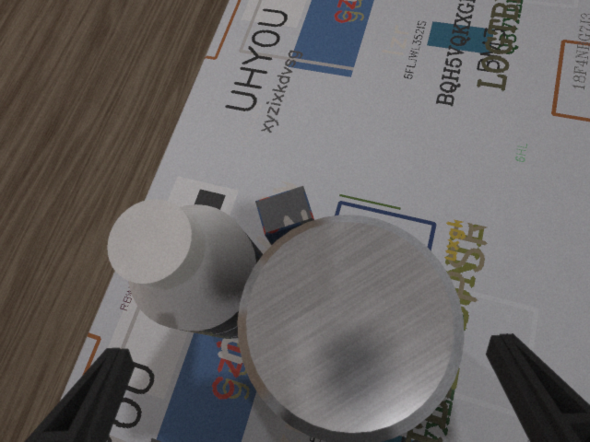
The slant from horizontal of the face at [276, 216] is 0°.
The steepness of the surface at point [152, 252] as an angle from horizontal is 0°.
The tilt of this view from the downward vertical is 20°.
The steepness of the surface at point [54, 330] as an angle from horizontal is 90°.
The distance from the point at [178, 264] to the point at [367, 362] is 3 in.
